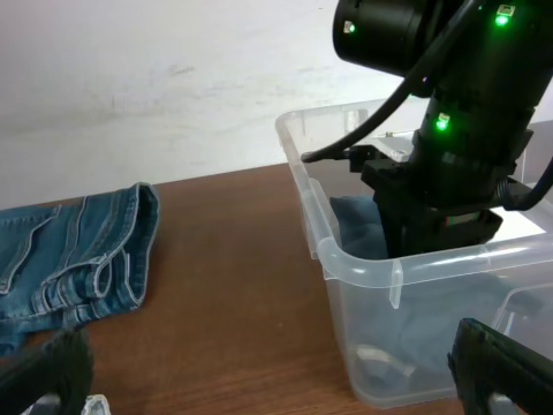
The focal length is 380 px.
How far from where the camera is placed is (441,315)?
0.197 metres

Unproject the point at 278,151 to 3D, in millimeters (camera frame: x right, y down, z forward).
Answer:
(3, -94, 631)

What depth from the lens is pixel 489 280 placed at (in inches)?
7.38

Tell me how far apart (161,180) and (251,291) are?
1.089 ft

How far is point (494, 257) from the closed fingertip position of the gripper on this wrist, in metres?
0.129

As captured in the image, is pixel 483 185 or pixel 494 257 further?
pixel 483 185

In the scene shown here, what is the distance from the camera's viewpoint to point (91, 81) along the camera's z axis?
1.770ft

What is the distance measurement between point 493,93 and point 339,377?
21.3 centimetres

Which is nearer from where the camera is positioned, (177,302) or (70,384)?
(70,384)

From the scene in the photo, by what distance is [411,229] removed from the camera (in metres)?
0.225

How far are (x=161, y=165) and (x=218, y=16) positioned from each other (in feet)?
0.796

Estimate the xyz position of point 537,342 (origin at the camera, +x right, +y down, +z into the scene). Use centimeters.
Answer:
(16.1, 8.3, 22.8)

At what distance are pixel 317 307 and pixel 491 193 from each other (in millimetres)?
179

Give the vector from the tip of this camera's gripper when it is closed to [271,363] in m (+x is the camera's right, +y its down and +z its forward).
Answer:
(-0.003, 0.089, 0.198)

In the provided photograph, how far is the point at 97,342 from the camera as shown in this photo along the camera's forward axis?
330 mm

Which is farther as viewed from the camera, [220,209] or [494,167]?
[220,209]

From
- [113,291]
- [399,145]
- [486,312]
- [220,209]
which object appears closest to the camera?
[486,312]

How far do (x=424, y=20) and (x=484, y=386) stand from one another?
7.49 inches

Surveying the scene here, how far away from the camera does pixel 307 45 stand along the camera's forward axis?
557mm

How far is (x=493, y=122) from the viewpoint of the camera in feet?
0.659

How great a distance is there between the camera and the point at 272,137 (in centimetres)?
61.8

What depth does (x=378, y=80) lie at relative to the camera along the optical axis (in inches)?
23.51

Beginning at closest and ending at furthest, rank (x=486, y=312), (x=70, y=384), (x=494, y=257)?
(x=70, y=384) < (x=494, y=257) < (x=486, y=312)

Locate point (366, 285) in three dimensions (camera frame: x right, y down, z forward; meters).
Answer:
(0.041, 0.035, 0.168)

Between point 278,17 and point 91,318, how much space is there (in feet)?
1.492

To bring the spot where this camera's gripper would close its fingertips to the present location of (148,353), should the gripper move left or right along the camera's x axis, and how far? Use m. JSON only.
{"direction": "left", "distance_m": 0.107}

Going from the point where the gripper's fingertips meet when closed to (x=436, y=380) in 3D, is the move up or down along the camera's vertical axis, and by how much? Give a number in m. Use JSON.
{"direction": "down", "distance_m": 0.074}
